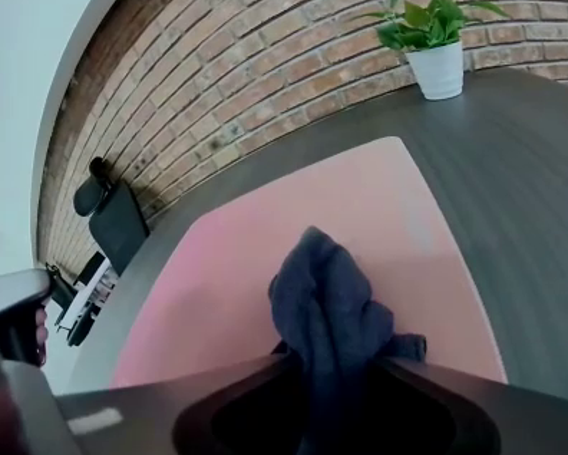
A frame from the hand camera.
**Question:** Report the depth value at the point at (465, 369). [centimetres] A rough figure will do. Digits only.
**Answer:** 7

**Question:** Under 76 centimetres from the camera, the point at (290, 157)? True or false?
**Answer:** true

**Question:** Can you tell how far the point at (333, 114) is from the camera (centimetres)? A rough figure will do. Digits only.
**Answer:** 57

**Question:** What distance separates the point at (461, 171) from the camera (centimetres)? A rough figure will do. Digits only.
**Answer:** 16

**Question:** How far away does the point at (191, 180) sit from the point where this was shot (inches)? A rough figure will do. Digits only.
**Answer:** 34

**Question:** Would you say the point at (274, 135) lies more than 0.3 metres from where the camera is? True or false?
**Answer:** true

